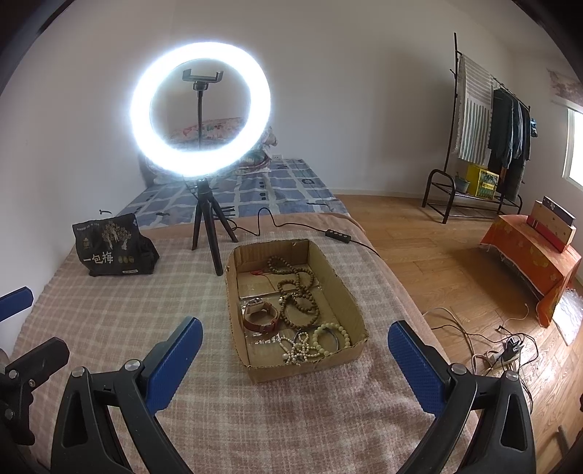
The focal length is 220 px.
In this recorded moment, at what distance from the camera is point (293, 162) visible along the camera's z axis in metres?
1.488

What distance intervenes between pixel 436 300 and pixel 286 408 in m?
0.871

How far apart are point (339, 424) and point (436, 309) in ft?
2.590

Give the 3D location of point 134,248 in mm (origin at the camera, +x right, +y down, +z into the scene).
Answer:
(-353, -11, 409)

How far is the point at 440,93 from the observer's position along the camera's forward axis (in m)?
1.319

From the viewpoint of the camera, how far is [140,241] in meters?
0.412

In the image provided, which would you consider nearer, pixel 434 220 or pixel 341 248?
pixel 341 248

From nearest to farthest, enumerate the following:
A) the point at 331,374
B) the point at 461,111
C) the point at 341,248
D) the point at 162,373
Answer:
the point at 162,373 → the point at 331,374 → the point at 341,248 → the point at 461,111

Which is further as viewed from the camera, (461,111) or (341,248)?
(461,111)

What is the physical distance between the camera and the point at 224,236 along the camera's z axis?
23.28 inches

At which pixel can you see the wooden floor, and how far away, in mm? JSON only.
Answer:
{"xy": [456, 263], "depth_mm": 1057}

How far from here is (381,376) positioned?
277 millimetres

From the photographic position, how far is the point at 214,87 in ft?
3.919

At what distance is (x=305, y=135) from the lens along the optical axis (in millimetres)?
1540

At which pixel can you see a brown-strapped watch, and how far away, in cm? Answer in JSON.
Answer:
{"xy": [261, 315], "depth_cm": 36.5}

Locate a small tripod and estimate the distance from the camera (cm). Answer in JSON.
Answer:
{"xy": [210, 227], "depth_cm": 44.8}

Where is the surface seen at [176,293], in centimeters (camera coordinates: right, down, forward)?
(-23.4, 8.1, 40.2)

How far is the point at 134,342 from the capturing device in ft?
0.964

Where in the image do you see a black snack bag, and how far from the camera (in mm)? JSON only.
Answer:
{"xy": [113, 246], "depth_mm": 405}

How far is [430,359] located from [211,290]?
410mm

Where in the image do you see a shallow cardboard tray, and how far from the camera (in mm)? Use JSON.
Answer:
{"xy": [346, 292], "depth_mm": 338}

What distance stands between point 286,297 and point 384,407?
0.247m
